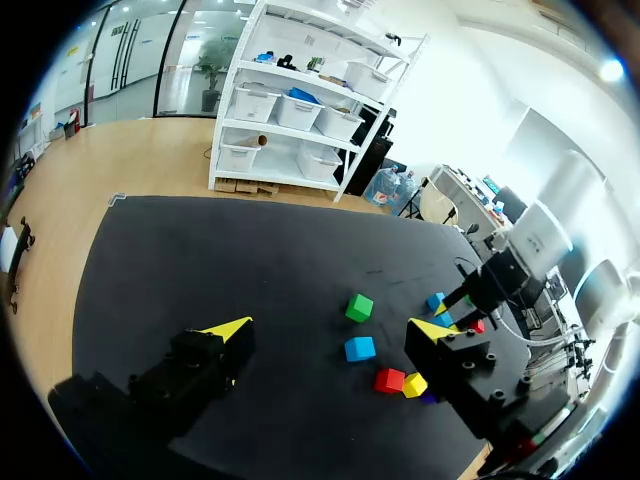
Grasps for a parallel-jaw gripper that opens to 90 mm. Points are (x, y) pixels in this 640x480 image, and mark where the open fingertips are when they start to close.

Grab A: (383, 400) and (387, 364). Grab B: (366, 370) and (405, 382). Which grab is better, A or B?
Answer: A

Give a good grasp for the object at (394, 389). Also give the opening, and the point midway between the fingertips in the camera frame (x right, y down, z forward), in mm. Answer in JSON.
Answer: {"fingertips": [[379, 400], [390, 365]], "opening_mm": 61, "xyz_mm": [82, 203, 254]}

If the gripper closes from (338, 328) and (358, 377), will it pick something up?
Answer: Yes

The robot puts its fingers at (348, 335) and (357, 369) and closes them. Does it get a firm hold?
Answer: Yes

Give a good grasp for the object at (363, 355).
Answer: [[343, 373], [369, 332]]

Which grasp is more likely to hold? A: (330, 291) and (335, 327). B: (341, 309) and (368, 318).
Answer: B

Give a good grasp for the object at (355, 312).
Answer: [[354, 294], [358, 328]]

